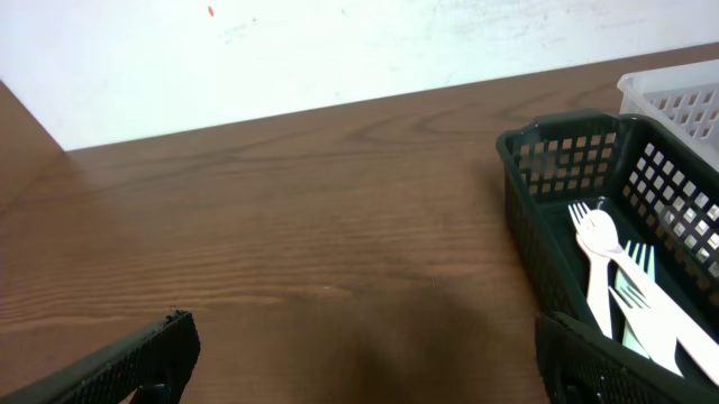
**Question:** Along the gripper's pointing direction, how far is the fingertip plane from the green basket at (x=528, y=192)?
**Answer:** 7.0 inches

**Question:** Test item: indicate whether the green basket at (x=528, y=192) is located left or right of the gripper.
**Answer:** right

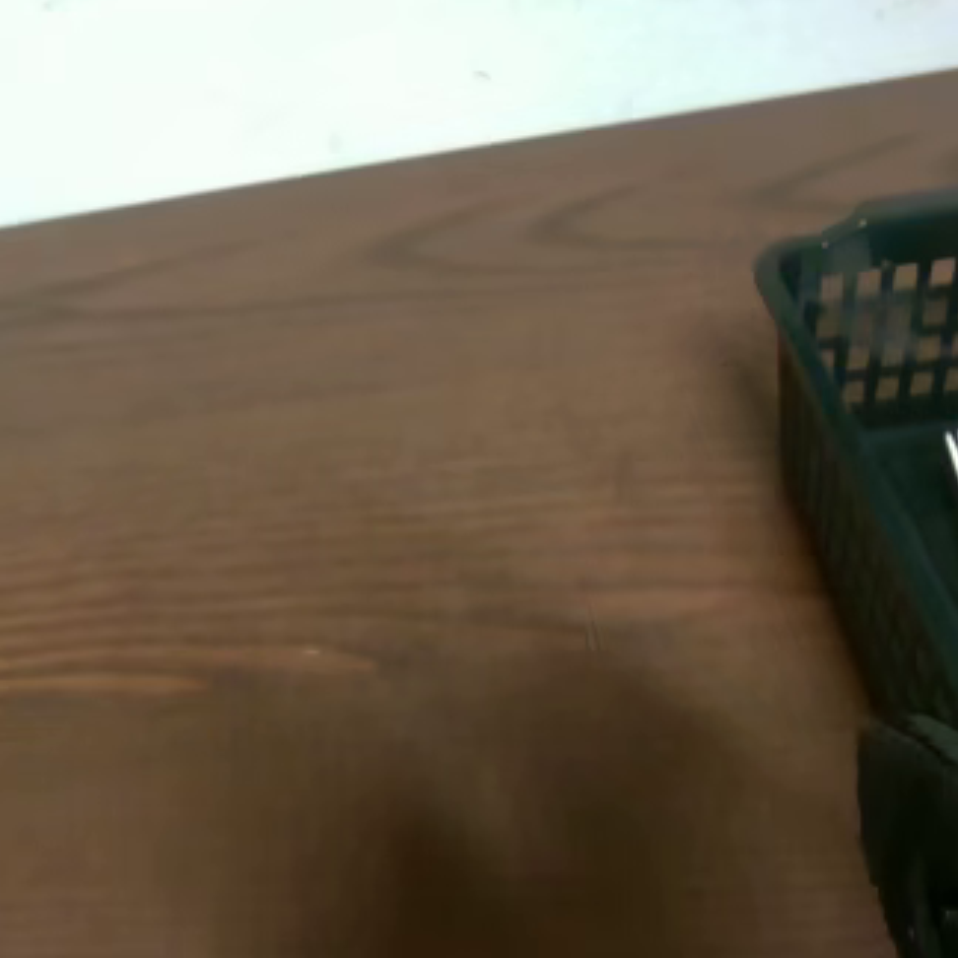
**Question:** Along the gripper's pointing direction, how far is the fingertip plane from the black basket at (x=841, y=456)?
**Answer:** 6.5 inches

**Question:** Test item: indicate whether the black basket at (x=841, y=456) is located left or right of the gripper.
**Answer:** right

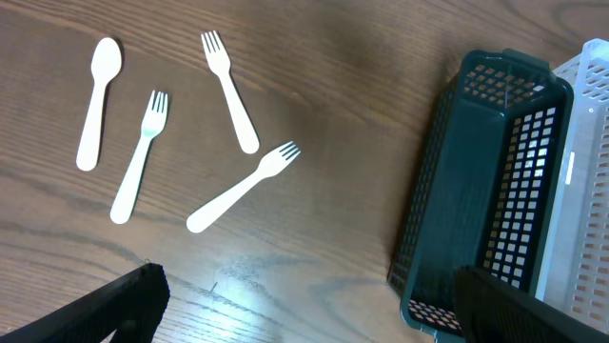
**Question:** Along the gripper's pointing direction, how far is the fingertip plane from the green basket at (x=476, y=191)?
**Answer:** 10.9 inches

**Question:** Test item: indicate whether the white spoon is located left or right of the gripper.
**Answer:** left

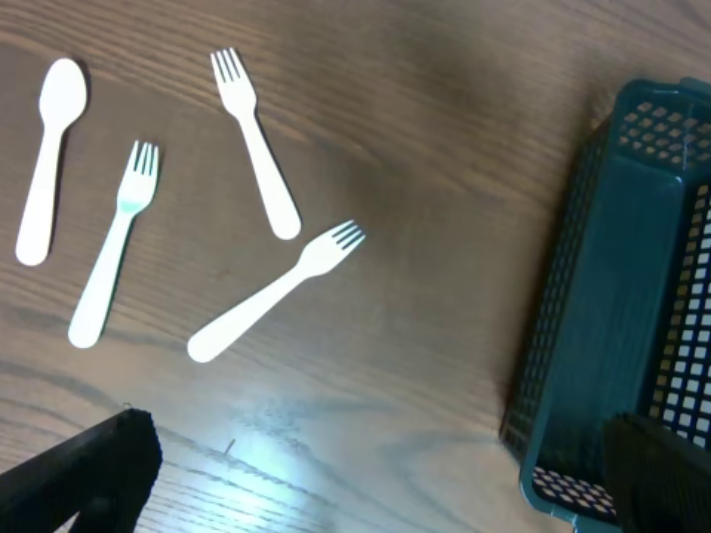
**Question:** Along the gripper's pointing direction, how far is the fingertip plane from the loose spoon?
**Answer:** 11.6 inches

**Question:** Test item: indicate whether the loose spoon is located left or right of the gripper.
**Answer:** left

